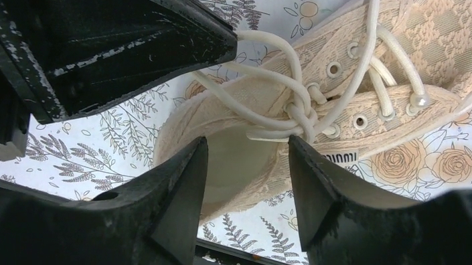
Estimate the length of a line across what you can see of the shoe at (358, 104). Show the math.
Physical size ≈ 8.0 cm
Opposite edges: (320, 23), (381, 151)
Size in the image = √((381 - 320)² + (151 - 23)²) = 142 px
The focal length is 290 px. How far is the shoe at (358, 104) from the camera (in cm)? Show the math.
Depth = focal length × physical size / size in the image = 290 × 8.0 / 142 = 16.3 cm
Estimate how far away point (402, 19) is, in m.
0.154
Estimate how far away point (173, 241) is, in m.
0.085
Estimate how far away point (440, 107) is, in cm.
16.2
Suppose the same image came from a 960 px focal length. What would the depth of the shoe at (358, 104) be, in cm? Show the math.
Depth = focal length × physical size / size in the image = 960 × 8.0 / 142 = 54.1 cm
